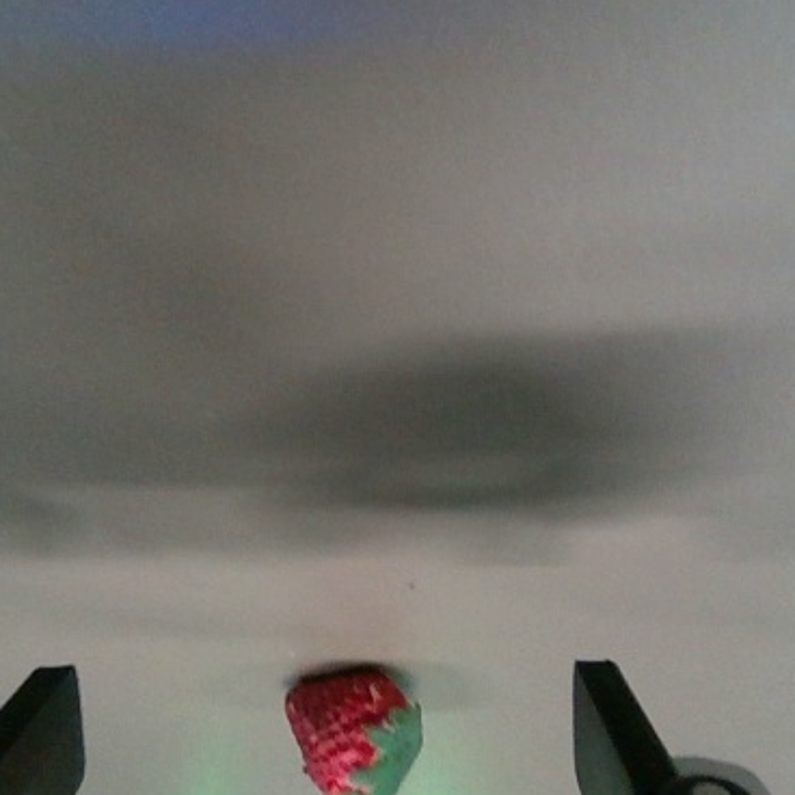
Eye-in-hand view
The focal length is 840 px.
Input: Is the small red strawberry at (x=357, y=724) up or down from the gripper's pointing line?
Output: down
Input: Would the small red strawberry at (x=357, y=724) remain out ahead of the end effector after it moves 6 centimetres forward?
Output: no
